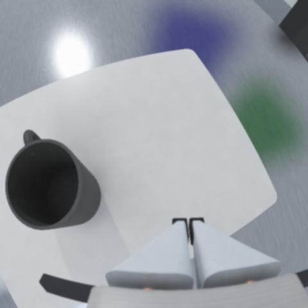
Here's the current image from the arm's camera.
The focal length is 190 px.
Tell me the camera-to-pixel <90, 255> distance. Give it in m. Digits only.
0.204
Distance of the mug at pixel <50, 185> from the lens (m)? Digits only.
0.220
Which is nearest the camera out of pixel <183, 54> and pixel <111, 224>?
pixel <111, 224>
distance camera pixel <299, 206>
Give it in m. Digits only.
0.254
